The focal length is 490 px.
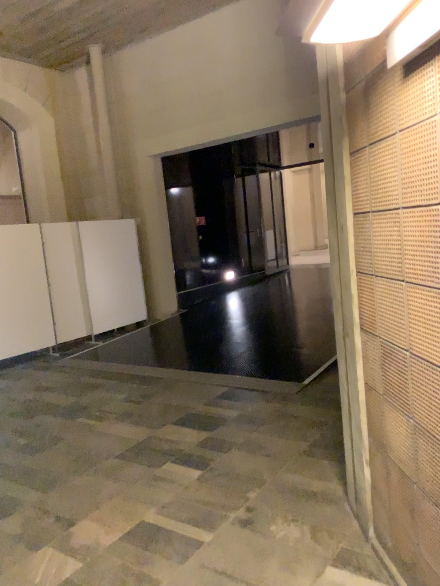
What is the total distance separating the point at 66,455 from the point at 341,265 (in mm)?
2577

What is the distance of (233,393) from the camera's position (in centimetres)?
467

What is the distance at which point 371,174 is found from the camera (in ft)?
6.08

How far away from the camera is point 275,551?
2.33 meters

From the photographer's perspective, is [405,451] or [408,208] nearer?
[408,208]

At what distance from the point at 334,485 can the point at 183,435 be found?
136 centimetres

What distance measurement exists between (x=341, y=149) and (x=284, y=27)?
0.76 meters

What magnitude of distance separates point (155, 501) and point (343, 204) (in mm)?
2016

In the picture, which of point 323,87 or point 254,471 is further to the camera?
point 254,471

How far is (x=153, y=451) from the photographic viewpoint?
3.57 m

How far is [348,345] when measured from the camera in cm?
229

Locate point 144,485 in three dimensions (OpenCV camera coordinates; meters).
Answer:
(-0.49, 1.23, 3.08)

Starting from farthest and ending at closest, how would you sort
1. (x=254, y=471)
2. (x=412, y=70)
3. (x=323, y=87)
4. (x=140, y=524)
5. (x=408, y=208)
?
(x=254, y=471) > (x=140, y=524) > (x=323, y=87) > (x=408, y=208) > (x=412, y=70)

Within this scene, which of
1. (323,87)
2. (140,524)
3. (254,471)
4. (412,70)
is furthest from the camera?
(254,471)

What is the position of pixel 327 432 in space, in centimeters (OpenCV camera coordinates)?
(79, 105, 360)

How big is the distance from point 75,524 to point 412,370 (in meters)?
2.08

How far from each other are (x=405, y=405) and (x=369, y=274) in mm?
537

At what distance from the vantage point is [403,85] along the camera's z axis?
1.53 meters

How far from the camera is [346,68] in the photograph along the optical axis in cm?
197

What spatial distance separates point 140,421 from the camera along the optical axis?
420cm

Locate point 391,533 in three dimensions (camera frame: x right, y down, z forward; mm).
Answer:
(720, 1020, 2043)

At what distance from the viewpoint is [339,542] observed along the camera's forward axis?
2.34m
